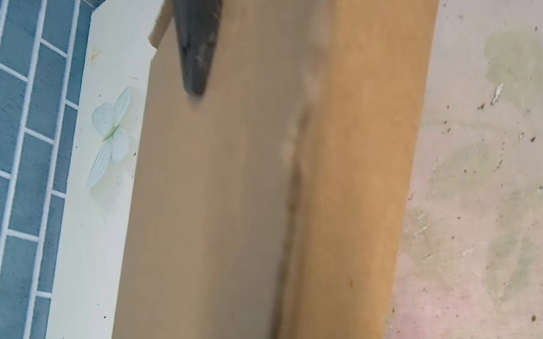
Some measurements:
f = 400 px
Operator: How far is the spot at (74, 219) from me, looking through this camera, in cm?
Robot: About 49.9 cm
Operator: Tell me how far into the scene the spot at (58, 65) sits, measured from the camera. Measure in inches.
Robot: About 24.3 in
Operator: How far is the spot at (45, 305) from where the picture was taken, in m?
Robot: About 0.500 m
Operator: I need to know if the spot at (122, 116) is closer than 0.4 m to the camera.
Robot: Nope
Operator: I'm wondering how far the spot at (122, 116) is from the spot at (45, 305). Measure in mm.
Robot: About 237 mm
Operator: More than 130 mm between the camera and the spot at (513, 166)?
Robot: Yep
